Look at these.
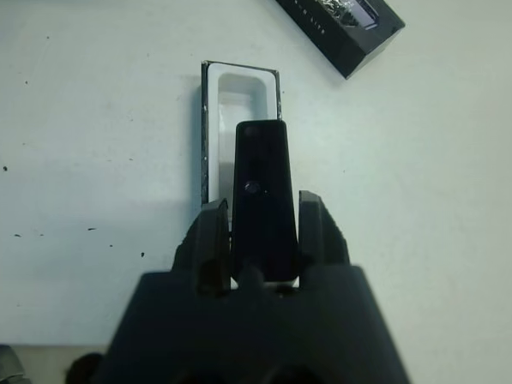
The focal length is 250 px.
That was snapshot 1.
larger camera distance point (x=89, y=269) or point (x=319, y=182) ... Point (x=319, y=182).
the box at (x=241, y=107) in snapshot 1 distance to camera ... 17.5 centimeters.
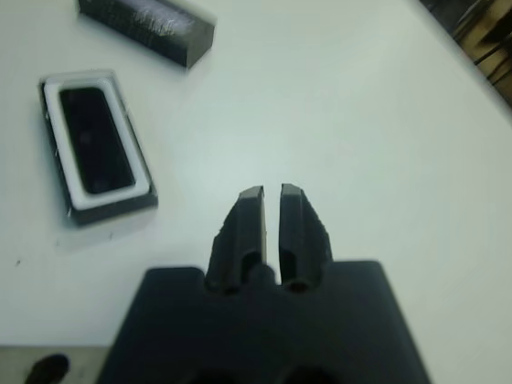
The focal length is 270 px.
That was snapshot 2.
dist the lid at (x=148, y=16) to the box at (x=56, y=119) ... 13.0 centimeters.
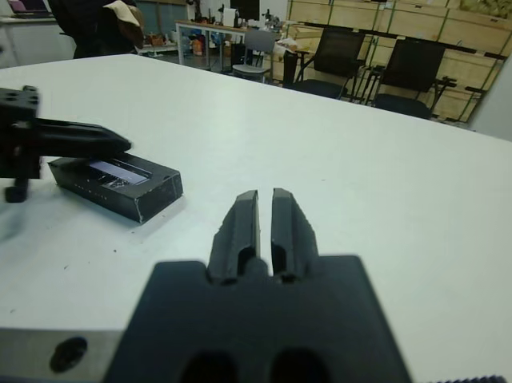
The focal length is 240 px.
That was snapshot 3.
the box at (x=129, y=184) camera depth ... 20.4 centimeters.
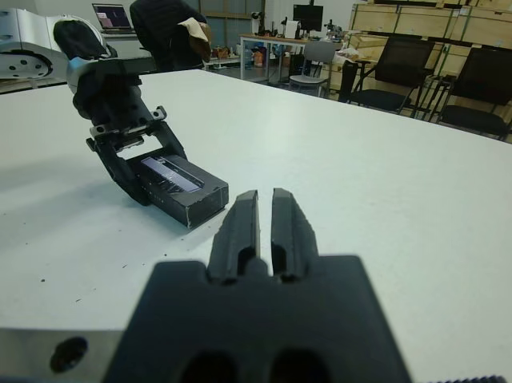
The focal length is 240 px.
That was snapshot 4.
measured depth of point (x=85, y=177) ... 28.8 centimeters.
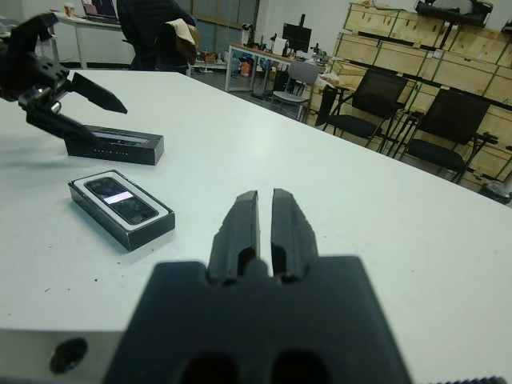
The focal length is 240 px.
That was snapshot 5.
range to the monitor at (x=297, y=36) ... 335.5 centimeters.
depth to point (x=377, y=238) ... 30.1 centimeters.
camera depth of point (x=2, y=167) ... 26.8 centimeters.
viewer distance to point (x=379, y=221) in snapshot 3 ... 23.9 centimeters.
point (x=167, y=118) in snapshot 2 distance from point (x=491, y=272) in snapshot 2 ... 34.2 centimeters.
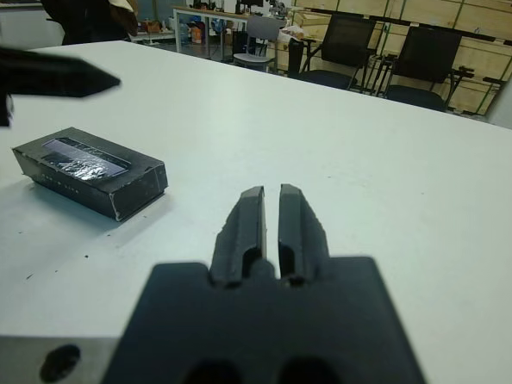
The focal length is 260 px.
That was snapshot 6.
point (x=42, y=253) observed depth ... 17.2 centimeters.
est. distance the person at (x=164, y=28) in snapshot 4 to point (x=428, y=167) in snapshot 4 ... 205.5 centimeters.
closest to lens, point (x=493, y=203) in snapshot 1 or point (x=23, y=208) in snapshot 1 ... Point (x=23, y=208) in snapshot 1.
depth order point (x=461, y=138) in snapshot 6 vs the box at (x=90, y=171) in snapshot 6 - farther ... Point (x=461, y=138) in snapshot 6.
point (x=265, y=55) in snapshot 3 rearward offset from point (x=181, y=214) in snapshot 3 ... 236.1 centimeters.
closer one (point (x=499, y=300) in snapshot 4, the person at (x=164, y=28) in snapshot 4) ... Point (x=499, y=300) in snapshot 4.
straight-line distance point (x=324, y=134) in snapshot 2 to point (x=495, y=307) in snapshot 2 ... 23.2 centimeters.
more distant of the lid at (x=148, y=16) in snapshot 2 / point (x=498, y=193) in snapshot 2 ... Point (x=498, y=193) in snapshot 2.
